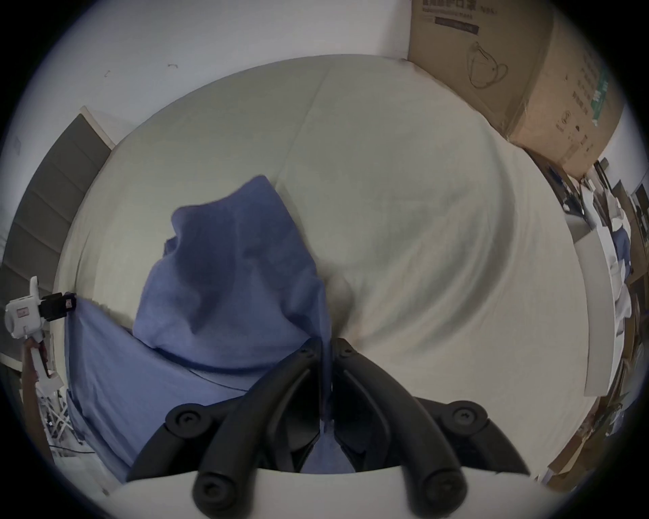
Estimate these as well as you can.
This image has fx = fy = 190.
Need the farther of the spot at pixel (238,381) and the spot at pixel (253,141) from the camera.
the spot at pixel (253,141)
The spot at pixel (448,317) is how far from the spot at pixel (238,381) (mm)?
157 mm
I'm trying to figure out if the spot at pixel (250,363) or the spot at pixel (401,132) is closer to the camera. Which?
the spot at pixel (250,363)
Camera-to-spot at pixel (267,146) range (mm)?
196 mm
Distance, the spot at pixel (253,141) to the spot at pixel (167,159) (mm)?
180 mm
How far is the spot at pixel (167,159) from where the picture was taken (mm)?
226 mm
